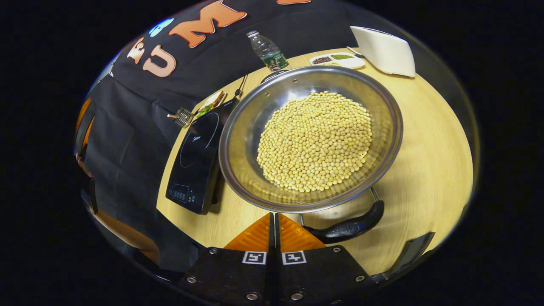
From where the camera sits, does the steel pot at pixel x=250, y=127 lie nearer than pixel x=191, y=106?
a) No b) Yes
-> b
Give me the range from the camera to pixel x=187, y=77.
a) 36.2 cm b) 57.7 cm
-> b
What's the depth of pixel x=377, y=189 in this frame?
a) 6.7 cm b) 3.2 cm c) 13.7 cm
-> c
